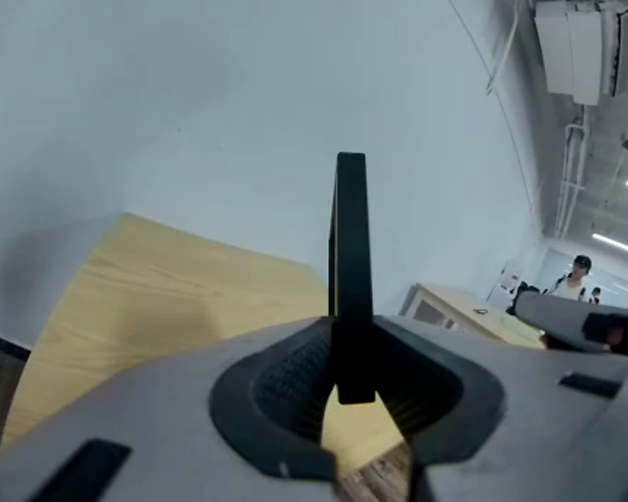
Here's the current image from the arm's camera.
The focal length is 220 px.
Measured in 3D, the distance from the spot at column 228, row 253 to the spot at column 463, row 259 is 1.63 m.
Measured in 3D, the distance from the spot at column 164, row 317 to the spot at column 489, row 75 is 1.81 m.
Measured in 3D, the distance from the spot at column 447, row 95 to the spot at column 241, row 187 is 1.01 m.
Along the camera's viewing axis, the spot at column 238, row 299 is 0.45 m out.
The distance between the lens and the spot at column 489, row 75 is 0.81 m.
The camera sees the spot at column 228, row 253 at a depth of 0.61 m.
